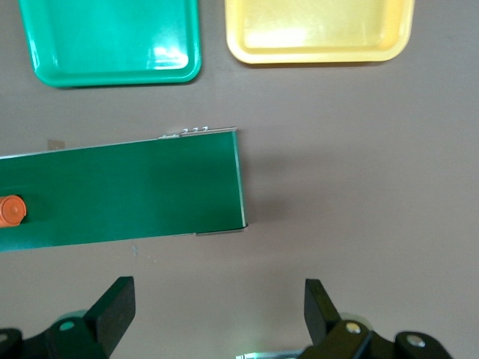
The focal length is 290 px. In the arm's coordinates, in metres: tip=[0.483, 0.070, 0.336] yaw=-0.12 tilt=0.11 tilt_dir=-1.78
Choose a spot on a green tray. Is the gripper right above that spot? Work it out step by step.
Green tray: at (167, 186)
Where the gripper would land: (234, 179)
Error right in the picture ≈ -0.099 m
Error up in the picture ≈ -0.009 m
Picture right, in the arm's axes = (cos(yaw), sin(yaw)) = (cos(-0.12), sin(-0.12)) = (0.993, -0.120)
Picture up, in the arm's axes = (-sin(yaw), cos(yaw)) = (0.120, 0.993)
Move = error right · picture right + error up · picture up = -0.099 · (0.993, -0.120) + (-0.009) · (0.120, 0.993) = (-0.099, 0.003) m
New position = tip + move = (0.483, 0.070) + (-0.099, 0.003) = (0.384, 0.073) m
Length of the move = √((-0.099)² + 0.003²) = 0.099 m
Lined up (within 0.02 m)? 0.099 ≥ 0.02, so no
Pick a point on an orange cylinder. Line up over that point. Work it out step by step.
Orange cylinder: at (12, 205)
Where the gripper would land: (234, 179)
Error right in the picture ≈ -0.324 m
Error up in the picture ≈ -0.029 m
Picture right, in the arm's axes = (cos(yaw), sin(yaw)) = (cos(-0.12), sin(-0.12)) = (0.993, -0.120)
Picture up, in the arm's axes = (-sin(yaw), cos(yaw)) = (0.120, 0.993)
Move = error right · picture right + error up · picture up = -0.324 · (0.993, -0.120) + (-0.029) · (0.120, 0.993) = (-0.325, 0.010) m
New position = tip + move = (0.483, 0.070) + (-0.325, 0.010) = (0.158, 0.080) m
Length of the move = √((-0.325)² + 0.010²) = 0.325 m
Lined up before the move (within 0.02 m)? 0.325 ≥ 0.02, so no
